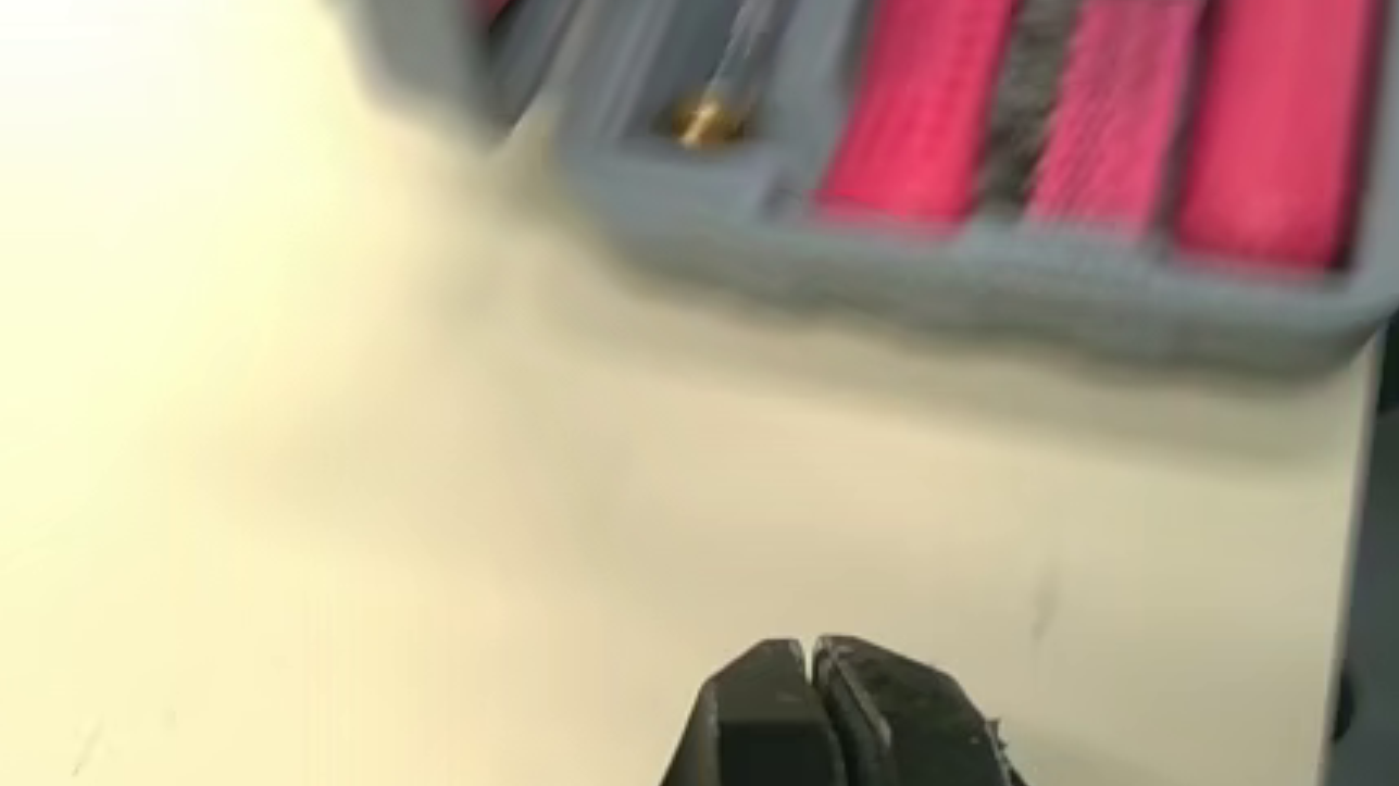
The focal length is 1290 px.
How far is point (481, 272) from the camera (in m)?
0.20
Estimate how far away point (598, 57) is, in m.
0.20
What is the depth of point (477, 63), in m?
0.17
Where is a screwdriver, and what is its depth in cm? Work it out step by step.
Location: (1279, 115)
Endpoints: (1215, 12), (1376, 36)
Apparent span = sqrt((1376 - 1215)^2 + (36 - 12)^2) = 163 px
Real span: about 2.3 cm
Distance from the camera = focal length * real span / apparent span = 1290 * 2.3 / 163 = 18.2 cm
